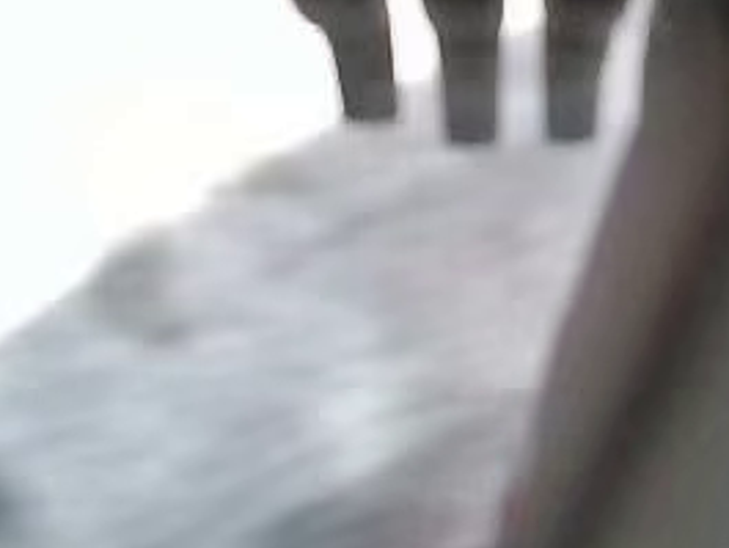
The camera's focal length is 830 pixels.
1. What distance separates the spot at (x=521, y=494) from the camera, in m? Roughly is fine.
roughly 0.09 metres
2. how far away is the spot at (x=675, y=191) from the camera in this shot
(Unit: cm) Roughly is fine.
roughly 6 centimetres
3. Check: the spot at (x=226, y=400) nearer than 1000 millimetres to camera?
yes
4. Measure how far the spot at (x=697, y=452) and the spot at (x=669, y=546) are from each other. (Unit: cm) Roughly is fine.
roughly 1 centimetre
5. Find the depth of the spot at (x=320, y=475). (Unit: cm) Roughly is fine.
roughly 53 centimetres
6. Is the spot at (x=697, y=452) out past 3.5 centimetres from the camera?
yes
